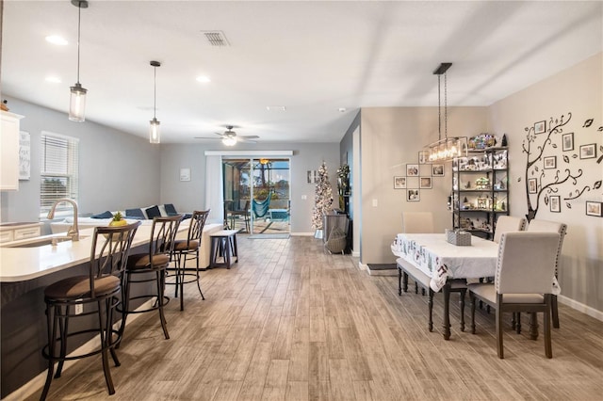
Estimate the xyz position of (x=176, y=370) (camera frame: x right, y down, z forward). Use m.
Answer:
(-0.94, 1.28, 2.37)

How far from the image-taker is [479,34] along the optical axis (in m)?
2.95

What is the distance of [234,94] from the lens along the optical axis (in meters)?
4.64

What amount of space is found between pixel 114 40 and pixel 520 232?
396cm

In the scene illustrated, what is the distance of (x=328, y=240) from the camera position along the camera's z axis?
21.5 ft

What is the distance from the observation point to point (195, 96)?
4.73 metres

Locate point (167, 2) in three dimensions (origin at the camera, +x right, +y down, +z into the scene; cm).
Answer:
(-105, -155, 247)

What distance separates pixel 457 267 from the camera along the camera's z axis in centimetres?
282

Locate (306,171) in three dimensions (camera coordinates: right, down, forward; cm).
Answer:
(15, -82, 905)

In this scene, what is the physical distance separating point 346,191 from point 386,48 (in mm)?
4234

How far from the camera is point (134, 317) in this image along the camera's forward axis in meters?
3.27

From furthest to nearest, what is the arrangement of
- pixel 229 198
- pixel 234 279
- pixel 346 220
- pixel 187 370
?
pixel 229 198, pixel 346 220, pixel 234 279, pixel 187 370

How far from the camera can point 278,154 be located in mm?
8992

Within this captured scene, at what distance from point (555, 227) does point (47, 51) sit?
17.3ft

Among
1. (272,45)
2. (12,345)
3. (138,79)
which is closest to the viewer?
(12,345)

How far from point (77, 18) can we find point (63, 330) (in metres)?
2.52

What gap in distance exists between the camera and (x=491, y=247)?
324 cm

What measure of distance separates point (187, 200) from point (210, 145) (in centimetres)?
174

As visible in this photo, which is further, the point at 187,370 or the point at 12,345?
the point at 187,370

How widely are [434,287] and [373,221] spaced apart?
8.26ft

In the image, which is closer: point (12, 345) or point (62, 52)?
point (12, 345)

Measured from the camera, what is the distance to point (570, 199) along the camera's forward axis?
3.63 m

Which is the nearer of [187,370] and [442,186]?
[187,370]
